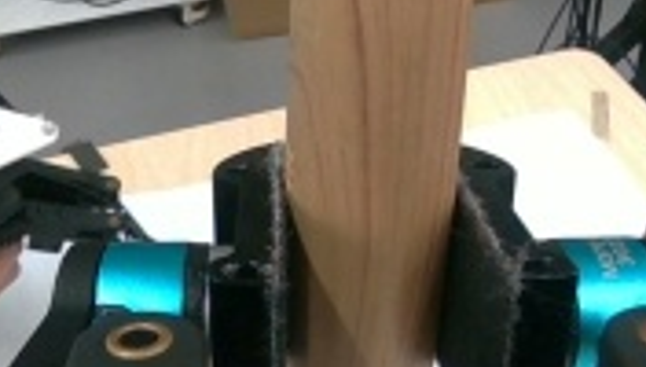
Query: Work out how far the point at x=38, y=108 is from the camera's viewpoint. [inches]
Result: 72.7 inches.
Query: Camera distance of the point at x=302, y=306, in inches?
Result: 3.8 inches.
Query: The point at x=409, y=71 to the point at x=431, y=328, how far, in inches?
Result: 1.4 inches.
